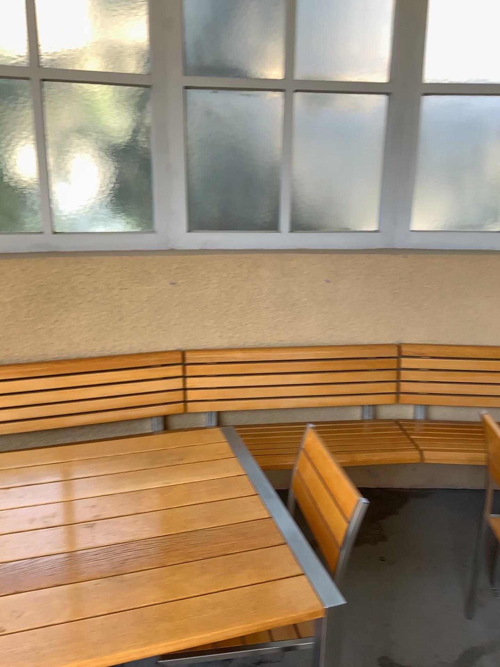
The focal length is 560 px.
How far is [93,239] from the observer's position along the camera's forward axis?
2.54 meters

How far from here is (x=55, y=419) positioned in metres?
2.50

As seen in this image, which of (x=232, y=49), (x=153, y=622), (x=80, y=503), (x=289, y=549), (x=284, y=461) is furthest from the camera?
(x=232, y=49)

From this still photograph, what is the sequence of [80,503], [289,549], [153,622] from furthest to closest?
[80,503] > [289,549] > [153,622]

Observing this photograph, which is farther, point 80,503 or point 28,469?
point 28,469

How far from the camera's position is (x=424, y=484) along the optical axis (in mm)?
2961

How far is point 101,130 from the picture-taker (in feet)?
8.29

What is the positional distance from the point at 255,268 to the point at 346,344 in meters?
0.61

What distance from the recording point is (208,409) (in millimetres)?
2689

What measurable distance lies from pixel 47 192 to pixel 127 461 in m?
1.39

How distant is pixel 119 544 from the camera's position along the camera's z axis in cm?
135

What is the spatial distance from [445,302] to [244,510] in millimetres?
1737

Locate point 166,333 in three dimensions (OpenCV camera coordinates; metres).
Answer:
(-0.39, 0.04, 2.66)

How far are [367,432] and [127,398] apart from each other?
1.13 meters

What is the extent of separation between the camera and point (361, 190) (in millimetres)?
2799

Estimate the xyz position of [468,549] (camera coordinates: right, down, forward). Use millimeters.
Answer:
(988, 1005, 2496)

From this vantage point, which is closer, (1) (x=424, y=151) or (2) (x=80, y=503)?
(2) (x=80, y=503)

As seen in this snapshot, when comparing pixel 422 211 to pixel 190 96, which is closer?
pixel 190 96

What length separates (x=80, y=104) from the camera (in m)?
2.47

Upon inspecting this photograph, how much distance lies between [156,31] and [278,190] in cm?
89

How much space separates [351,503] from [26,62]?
2.16 metres

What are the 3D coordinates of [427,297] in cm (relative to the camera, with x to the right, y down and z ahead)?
(89, -15, 277)

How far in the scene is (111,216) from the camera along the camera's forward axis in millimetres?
2639
